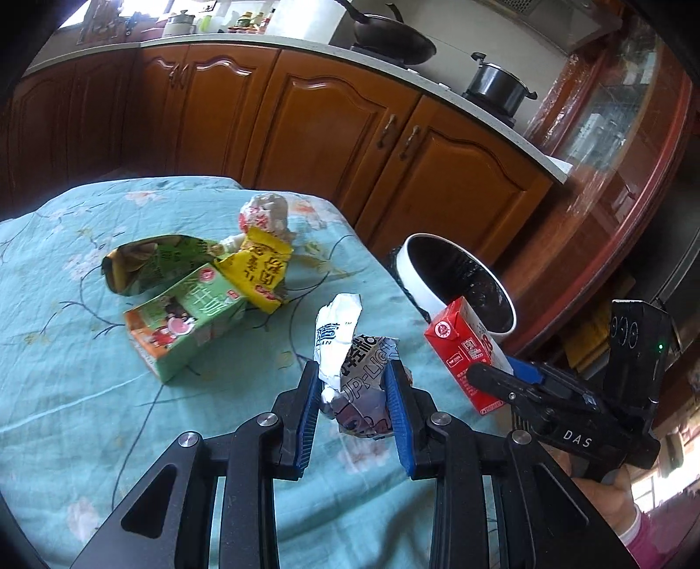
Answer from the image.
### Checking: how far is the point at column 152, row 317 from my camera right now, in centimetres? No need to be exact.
15 cm, roughly.

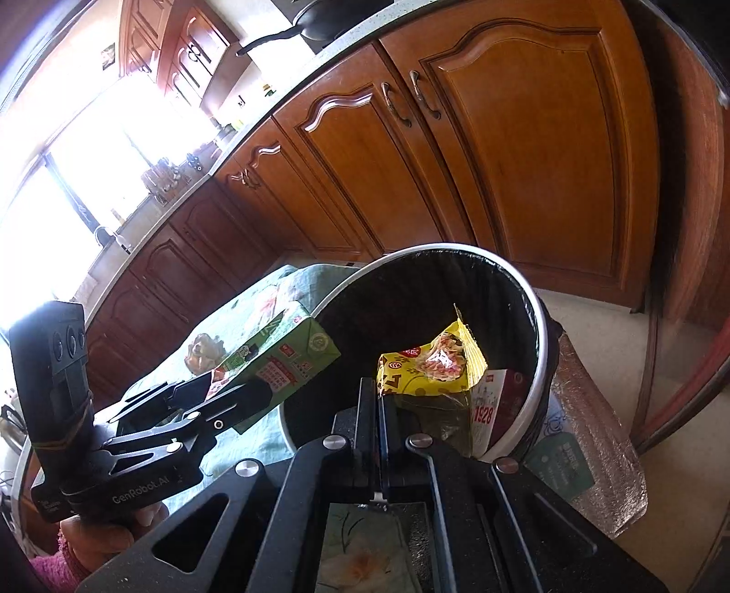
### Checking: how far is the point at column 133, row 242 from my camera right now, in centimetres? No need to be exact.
137 cm, roughly.

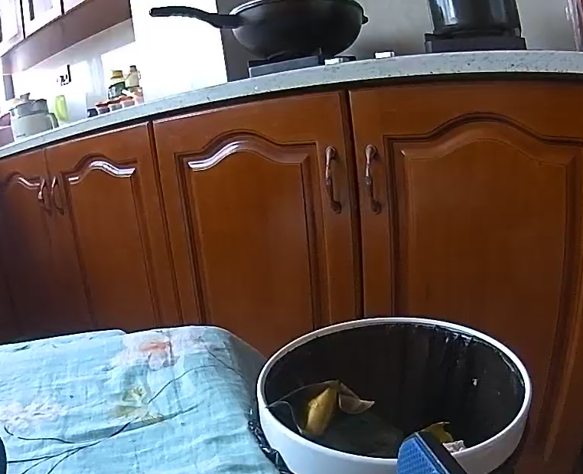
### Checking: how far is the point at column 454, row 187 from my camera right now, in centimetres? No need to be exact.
72 cm, roughly.

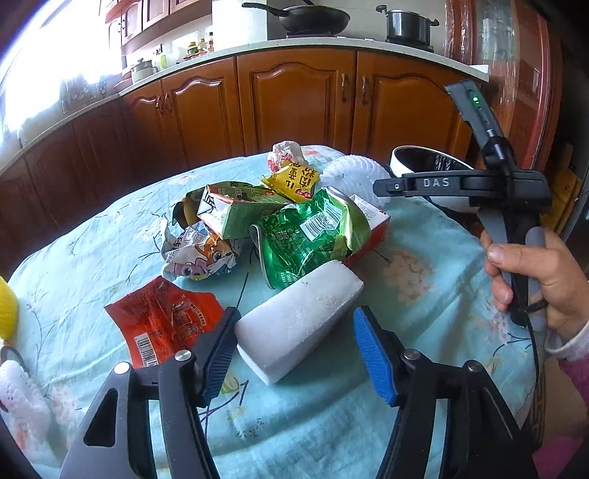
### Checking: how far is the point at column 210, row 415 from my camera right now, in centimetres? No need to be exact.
11 cm, roughly.

